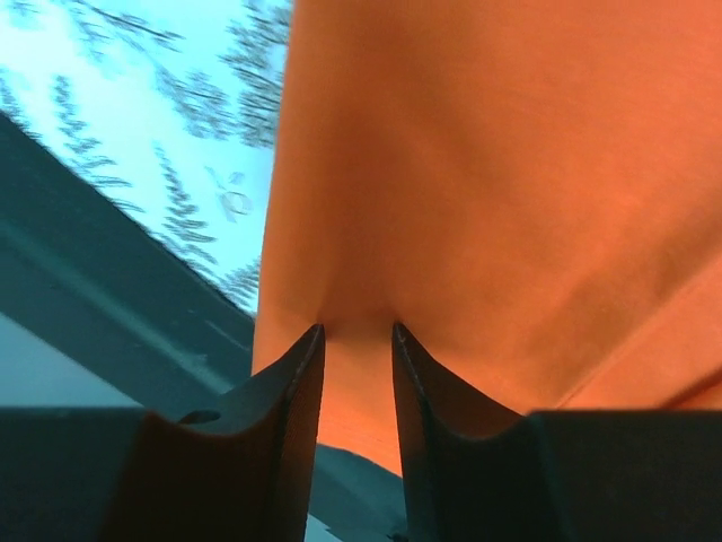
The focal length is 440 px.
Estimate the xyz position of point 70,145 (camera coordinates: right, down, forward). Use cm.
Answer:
(-8.9, -4.0, 13.4)

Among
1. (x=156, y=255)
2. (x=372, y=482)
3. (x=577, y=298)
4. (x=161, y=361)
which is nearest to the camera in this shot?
(x=577, y=298)

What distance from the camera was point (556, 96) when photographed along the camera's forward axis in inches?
3.50

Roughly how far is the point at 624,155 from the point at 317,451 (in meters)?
0.192

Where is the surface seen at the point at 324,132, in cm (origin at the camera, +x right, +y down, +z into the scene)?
(-0.9, -3.4, 10.6)

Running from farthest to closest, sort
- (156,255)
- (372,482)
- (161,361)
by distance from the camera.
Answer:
(372,482)
(161,361)
(156,255)

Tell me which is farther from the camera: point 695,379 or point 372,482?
point 372,482

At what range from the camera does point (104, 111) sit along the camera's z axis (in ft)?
0.404

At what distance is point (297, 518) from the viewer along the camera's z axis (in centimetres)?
8.6

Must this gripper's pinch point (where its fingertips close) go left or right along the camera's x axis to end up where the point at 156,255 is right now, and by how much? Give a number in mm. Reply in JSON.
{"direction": "left", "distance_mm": 72}

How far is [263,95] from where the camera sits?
10.8 cm

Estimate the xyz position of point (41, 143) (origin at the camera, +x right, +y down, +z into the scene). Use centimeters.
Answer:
(-10.0, -4.1, 13.7)

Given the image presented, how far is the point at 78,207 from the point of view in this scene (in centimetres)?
15.2

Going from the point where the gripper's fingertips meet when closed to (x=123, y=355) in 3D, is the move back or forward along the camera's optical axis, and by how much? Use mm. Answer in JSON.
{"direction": "forward", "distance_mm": 62}

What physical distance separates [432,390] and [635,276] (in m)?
0.061

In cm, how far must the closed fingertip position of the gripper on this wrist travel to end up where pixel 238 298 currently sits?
4.7

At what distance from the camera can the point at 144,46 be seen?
107 mm

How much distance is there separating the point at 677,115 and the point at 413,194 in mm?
56

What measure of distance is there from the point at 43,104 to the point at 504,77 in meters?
0.127

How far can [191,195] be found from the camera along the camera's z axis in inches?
5.33

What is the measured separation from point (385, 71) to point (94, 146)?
0.094 m

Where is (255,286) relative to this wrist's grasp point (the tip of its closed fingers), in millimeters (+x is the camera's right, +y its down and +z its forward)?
(-36, -16, 6)

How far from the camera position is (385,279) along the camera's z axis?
0.433ft

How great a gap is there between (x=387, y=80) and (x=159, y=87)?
0.201 ft

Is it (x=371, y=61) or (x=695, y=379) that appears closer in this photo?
(x=371, y=61)

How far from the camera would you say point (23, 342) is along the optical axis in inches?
9.07
